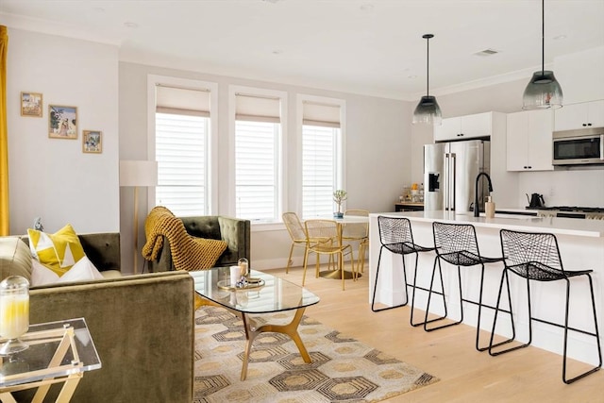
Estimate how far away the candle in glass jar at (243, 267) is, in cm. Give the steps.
Opposite edges: (242, 257), (244, 276)
Real span: about 14.8 cm
Span in pixels = sqrt((244 - 242)^2 + (276 - 257)^2) = 19 px
Focal length: about 460 px
Depth = focal length * real span / span in pixels = 460 * 14.8 / 19 = 358.3 cm
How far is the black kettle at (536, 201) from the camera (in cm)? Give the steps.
Opposite edges: (527, 200), (544, 200)
Real span: about 23.2 cm
Span in pixels = 544 - 527 = 17 px
Depth = focal length * real span / span in pixels = 460 * 23.2 / 17 = 627.8 cm
